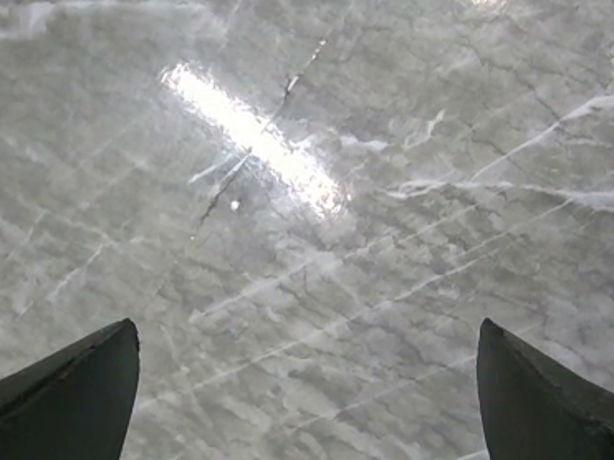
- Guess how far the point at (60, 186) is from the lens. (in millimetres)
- I'd estimate 305 mm.
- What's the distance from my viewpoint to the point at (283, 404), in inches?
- 11.3 in.
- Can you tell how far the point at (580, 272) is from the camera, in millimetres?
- 234 mm, roughly.
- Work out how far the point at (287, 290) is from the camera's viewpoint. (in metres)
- I'd estimate 0.276 m.
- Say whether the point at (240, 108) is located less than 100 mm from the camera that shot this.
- nope
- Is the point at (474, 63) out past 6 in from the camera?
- yep
